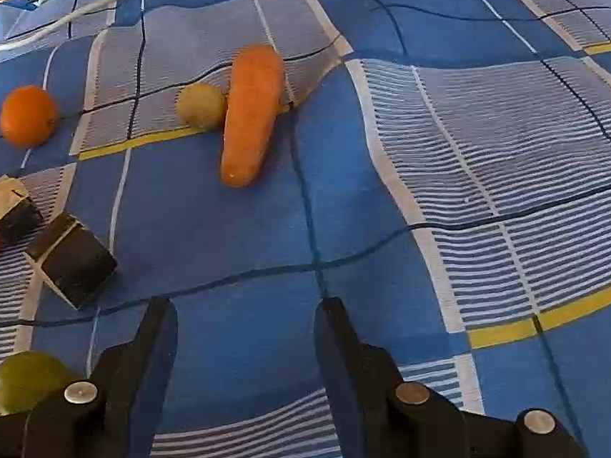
If this photo were printed and then turned round through a half circle, which side would the blue checked cloth at pixel 549,191 be on, right or left? left
Would you need to subtract from the blue checked cloth at pixel 549,191's x-coordinate to reach the centre's x? yes
